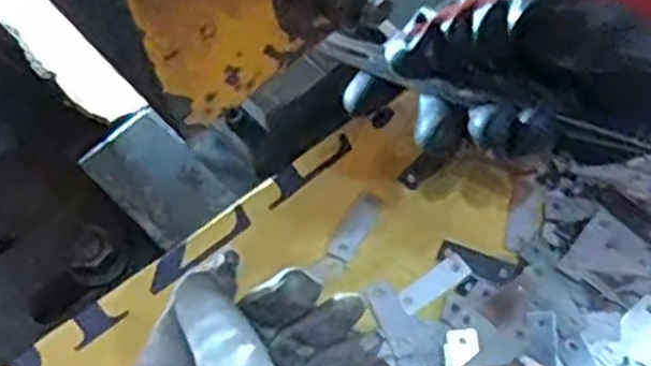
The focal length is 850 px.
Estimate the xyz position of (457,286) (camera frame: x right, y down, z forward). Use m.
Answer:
(0.057, 0.045, 0.362)

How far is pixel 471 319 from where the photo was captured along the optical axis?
1.155ft

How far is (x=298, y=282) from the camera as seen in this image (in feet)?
0.94

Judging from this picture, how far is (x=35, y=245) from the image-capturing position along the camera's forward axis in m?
0.40

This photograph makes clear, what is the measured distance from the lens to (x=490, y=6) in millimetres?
321

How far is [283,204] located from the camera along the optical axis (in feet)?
1.26

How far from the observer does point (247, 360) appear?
261mm

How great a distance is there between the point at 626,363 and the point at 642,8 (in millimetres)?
141

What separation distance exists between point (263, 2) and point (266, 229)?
0.17 meters

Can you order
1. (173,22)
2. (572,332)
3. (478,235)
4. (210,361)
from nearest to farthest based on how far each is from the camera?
(173,22), (210,361), (572,332), (478,235)

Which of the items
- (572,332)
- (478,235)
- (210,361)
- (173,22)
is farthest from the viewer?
(478,235)

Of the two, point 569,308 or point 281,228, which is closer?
point 569,308

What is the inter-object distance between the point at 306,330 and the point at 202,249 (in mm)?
90

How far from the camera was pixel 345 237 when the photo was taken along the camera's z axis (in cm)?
38.0

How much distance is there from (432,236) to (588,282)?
71 millimetres

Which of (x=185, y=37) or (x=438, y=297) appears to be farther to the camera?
(x=438, y=297)

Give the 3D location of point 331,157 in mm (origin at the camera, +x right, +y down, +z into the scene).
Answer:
(3, -12, 391)

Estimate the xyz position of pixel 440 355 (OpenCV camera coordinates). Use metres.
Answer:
(0.048, 0.072, 0.348)

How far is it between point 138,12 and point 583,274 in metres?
0.23

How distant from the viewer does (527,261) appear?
36.3 centimetres

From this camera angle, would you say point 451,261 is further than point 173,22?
Yes

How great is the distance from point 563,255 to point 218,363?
6.55 inches

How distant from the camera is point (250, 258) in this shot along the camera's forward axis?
1.234 feet
